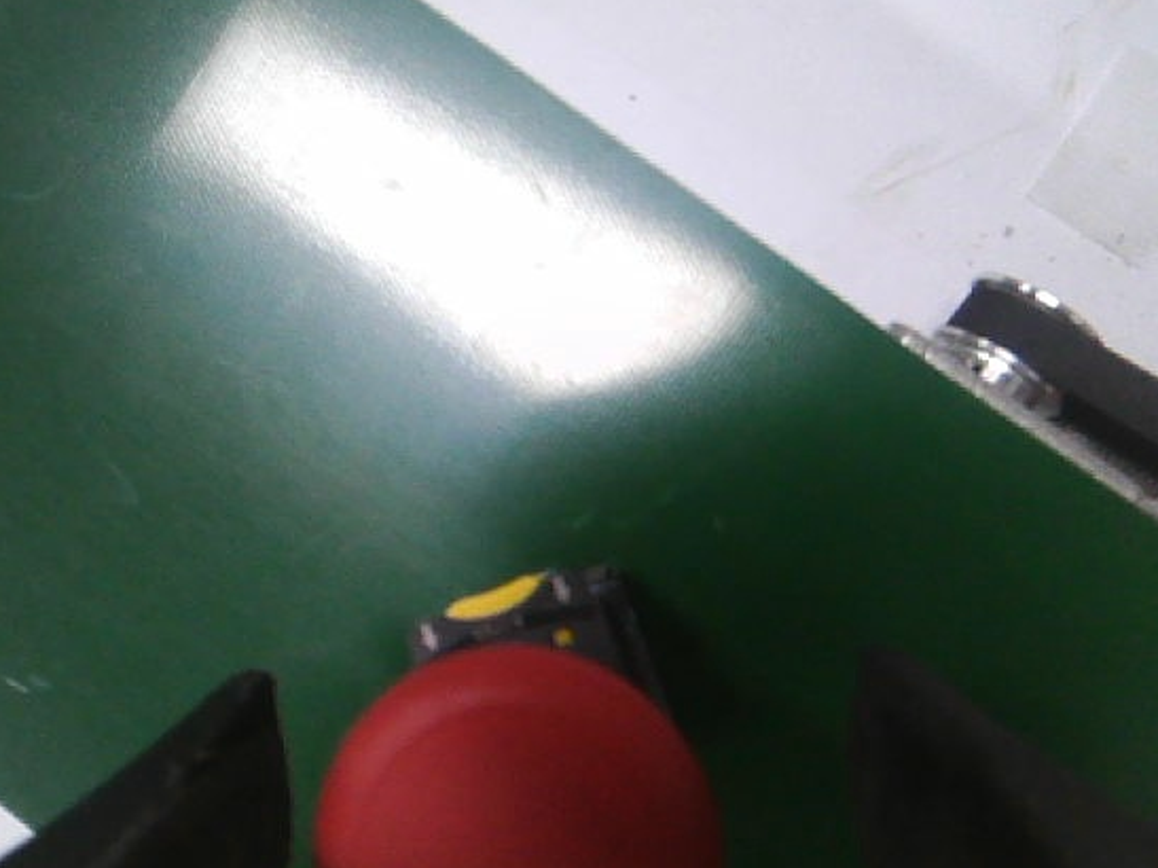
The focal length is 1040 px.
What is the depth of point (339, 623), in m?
0.169
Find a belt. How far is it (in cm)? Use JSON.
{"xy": [208, 356], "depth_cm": 17.0}
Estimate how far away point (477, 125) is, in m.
0.167
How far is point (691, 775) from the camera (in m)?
0.110
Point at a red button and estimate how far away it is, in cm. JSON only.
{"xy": [521, 833], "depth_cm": 10.1}
